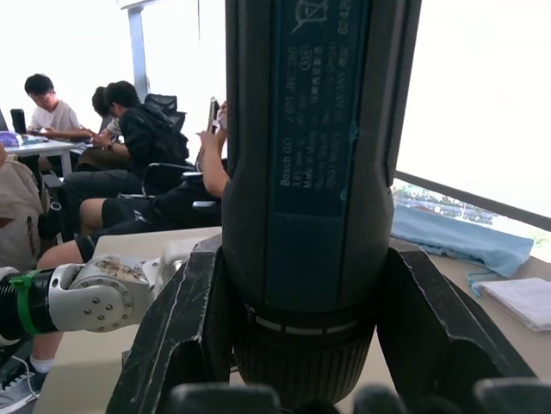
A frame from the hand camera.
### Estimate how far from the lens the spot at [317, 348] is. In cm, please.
Approximately 7.4 centimeters.

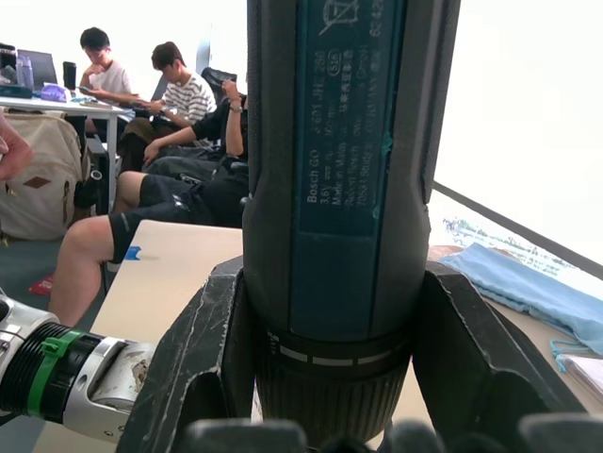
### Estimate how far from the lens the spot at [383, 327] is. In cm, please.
Approximately 7.1 centimeters.

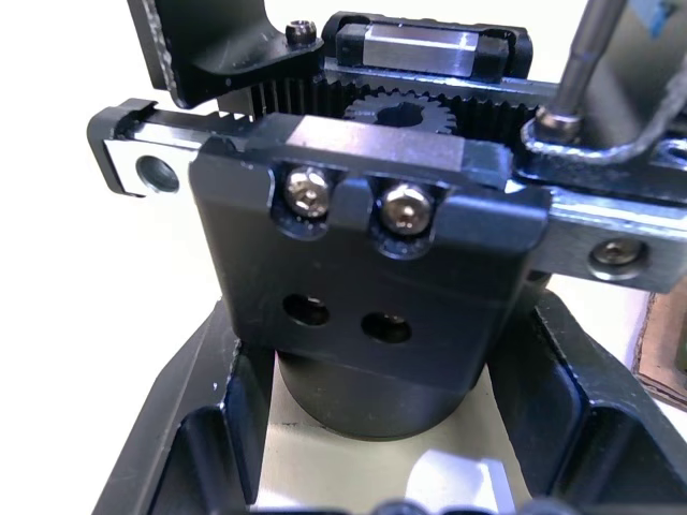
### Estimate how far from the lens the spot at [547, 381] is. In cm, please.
Approximately 6.3 centimeters.

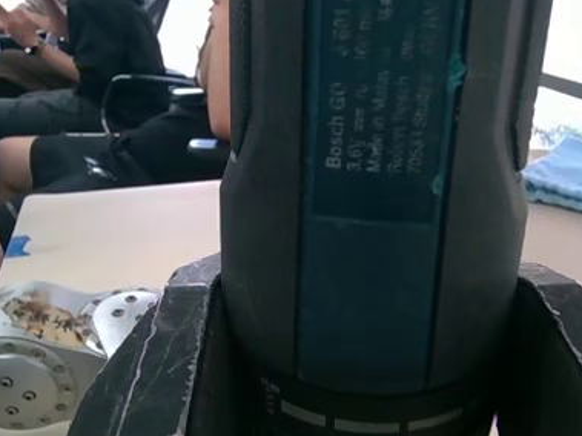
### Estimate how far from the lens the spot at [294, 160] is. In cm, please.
Approximately 6.4 centimeters.

